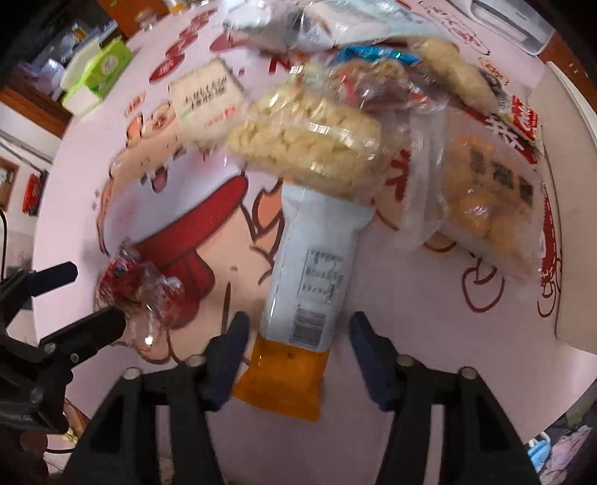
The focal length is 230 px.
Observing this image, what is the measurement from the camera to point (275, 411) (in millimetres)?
105

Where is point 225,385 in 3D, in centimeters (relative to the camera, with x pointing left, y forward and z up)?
(2.7, 7.1, -4.7)

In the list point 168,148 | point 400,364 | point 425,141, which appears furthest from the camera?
point 168,148

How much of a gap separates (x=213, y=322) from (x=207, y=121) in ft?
0.47

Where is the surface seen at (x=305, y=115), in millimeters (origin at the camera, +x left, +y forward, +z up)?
(-4, 110, 79)

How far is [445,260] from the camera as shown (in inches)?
4.80

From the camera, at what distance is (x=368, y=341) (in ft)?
0.28

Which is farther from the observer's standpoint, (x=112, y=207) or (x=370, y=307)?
(x=112, y=207)

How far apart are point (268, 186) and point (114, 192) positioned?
160 millimetres

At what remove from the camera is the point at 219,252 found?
0.14 m

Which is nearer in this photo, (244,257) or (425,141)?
(425,141)

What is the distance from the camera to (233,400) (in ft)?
0.42

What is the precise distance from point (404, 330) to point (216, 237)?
0.13 metres

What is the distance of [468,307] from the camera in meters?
0.12

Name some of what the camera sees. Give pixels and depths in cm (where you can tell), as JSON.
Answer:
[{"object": "long white-and-orange pouch", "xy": [302, 291], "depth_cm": 11.1}, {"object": "yellow snack bag", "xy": [492, 194]}]

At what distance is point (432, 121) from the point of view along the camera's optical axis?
100mm

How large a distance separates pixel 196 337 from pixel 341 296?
0.10 m

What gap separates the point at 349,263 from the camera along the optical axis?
11.6 cm
